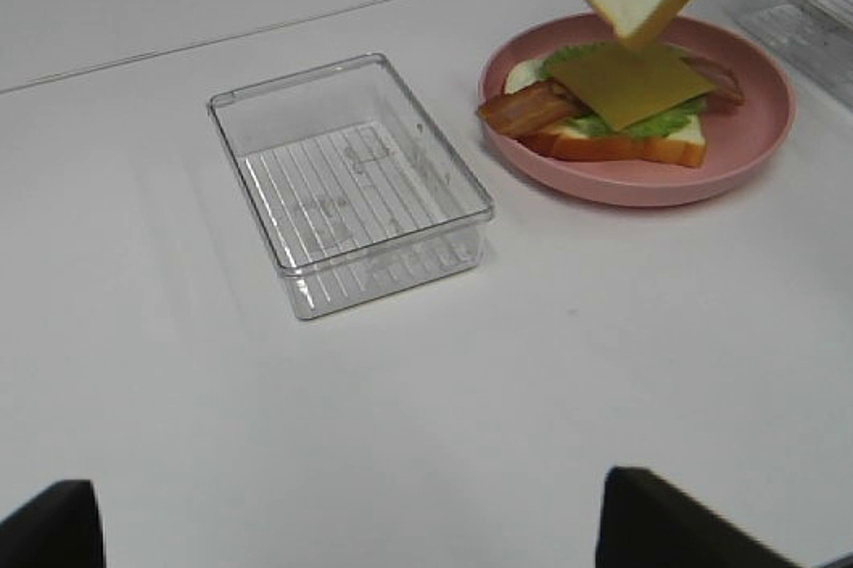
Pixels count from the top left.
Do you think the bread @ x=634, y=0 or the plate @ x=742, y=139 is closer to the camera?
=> Should be the bread.
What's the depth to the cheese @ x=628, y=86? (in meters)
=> Estimated at 0.545 m.
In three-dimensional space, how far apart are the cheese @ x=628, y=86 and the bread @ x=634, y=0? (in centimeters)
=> About 9.9 cm, straight-line.
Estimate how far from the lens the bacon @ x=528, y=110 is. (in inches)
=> The depth is 21.1 in.
